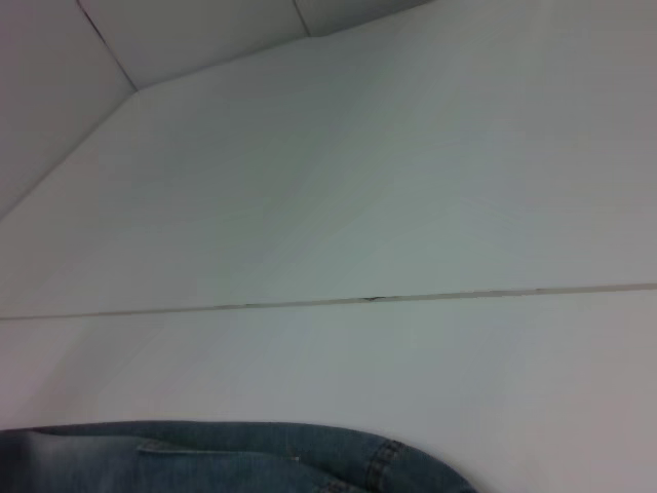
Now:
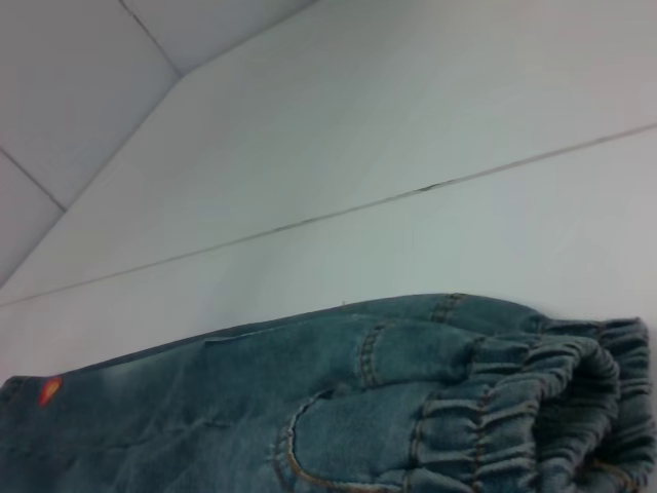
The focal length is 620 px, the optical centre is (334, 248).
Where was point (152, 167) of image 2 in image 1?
[95, 194]
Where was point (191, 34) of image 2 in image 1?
[151, 52]
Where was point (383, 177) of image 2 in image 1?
[333, 273]
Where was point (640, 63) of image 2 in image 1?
[586, 212]
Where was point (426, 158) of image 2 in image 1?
[377, 263]
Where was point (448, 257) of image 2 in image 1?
[389, 386]
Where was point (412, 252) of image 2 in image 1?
[354, 371]
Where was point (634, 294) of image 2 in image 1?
[560, 477]
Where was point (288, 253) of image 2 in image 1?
[230, 339]
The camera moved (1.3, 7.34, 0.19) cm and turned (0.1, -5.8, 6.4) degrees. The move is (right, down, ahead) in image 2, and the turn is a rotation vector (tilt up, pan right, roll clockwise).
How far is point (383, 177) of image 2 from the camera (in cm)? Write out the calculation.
In image 1: (333, 273)
Lens distortion: small
Corrected for the turn = (333, 273) rotated by (-0.1, 5.8, -6.4) degrees = (399, 271)
Shift in y = 271 - 177 = 94 px
Pixels from centre = 271 - 248 = 23 px
Depth = (focal length * move down - pixels from centre * move ahead) / shift = (620 * 7.34 - 23 * 0.19) / 94 = (4550.8 - 4.37) / 94 = 4546.43 / 94 = 48.4 cm
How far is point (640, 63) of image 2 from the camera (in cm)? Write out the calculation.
In image 1: (586, 212)
Lens distortion: small
Corrected for the turn = (586, 212) rotated by (-0.1, 5.8, -6.4) degrees = (656, 179)
Shift in y = 179 - 63 = 116 px
Pixels from centre = 179 - 248 = -69 px
Depth = (focal length * move down - pixels from centre * move ahead) / shift = (620 * 7.34 - (-69) * 0.19) / 116 = (4550.8 - (-13.11)) / 116 = 4563.91 / 116 = 39.3 cm
